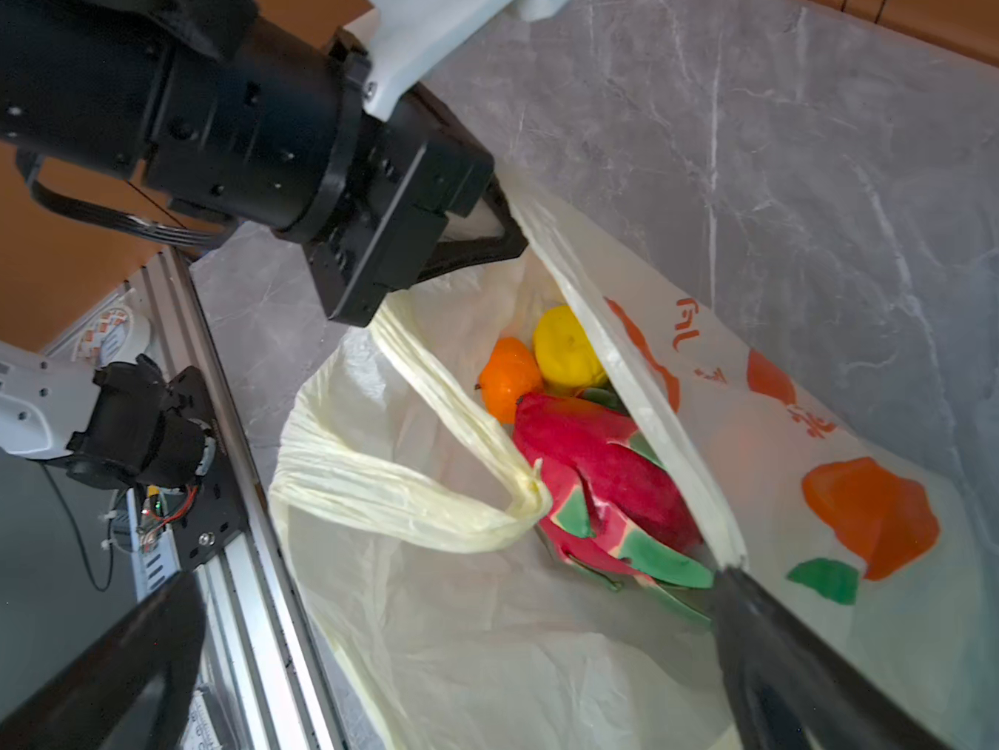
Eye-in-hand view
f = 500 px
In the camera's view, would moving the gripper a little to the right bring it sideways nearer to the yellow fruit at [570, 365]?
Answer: yes
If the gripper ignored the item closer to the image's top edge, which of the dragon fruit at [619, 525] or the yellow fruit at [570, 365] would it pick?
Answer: the dragon fruit
